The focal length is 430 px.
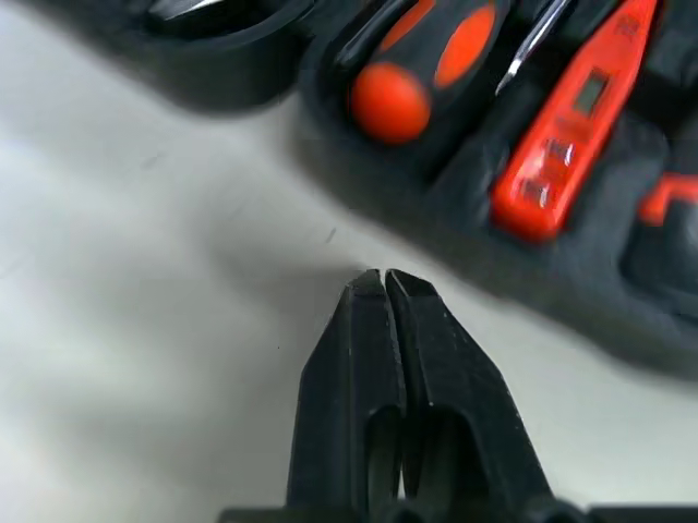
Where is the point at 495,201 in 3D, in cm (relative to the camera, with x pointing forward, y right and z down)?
(9.9, 3.3, -1.4)

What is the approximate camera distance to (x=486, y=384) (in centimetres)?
6.2

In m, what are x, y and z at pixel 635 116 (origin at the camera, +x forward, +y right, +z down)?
(0.112, 0.074, -0.038)

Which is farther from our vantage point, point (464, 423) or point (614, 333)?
point (614, 333)

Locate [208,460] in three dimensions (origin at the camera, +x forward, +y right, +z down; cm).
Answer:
(8.8, -2.9, 4.1)

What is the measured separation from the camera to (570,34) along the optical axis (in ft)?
0.39

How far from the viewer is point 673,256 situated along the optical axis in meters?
0.10

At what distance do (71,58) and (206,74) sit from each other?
4.8 centimetres

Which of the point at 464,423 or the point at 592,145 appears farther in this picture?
the point at 592,145

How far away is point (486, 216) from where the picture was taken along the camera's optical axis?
10.0 cm

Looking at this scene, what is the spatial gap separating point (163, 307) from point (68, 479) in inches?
1.56

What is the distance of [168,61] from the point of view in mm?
109

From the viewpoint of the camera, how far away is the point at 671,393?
99mm

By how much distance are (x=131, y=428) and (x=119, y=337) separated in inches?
0.83

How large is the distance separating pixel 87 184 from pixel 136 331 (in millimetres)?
43

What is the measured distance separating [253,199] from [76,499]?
0.249 ft

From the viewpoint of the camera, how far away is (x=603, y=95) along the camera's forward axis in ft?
0.36

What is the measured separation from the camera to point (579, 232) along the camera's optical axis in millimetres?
99

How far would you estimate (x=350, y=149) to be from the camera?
105 mm

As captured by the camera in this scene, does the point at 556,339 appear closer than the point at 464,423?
No

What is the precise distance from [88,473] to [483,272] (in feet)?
0.32
